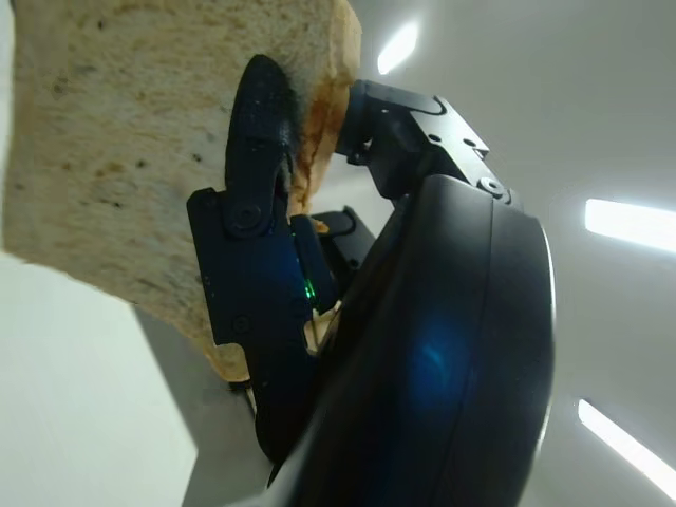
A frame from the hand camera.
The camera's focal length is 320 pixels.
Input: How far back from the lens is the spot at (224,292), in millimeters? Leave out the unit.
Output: 73
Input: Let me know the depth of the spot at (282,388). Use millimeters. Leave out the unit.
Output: 70
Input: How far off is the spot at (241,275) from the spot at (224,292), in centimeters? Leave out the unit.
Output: 0.5
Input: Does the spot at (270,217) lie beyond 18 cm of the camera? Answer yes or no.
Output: no
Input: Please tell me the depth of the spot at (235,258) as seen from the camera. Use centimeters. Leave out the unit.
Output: 7.4
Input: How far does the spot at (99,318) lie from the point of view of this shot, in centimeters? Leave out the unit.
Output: 47.4
